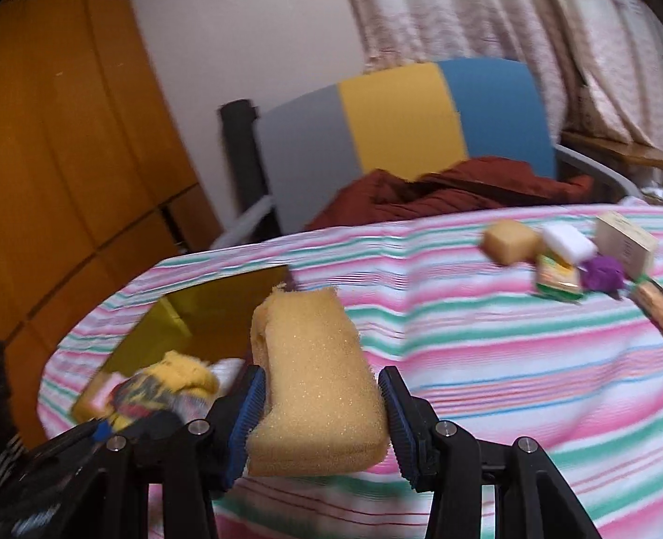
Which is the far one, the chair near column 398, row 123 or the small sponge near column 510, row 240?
the chair

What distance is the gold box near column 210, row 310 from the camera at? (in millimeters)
approximately 428 millimeters

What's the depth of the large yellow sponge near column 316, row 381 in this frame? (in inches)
approximately 4.1 inches

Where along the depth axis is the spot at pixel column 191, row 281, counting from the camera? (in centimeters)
approximately 59.1 centimeters

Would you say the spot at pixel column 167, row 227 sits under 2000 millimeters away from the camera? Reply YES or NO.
YES

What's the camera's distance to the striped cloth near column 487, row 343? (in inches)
approximately 8.7 inches

